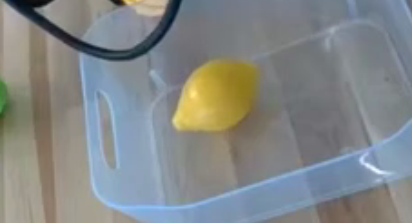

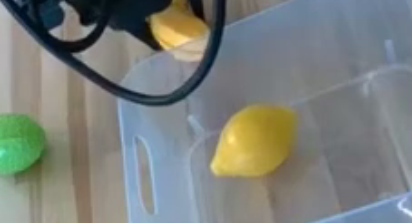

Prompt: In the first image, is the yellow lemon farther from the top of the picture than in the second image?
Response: No.

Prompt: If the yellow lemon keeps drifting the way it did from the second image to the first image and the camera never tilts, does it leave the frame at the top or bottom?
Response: Top.

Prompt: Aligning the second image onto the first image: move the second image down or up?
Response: Up.

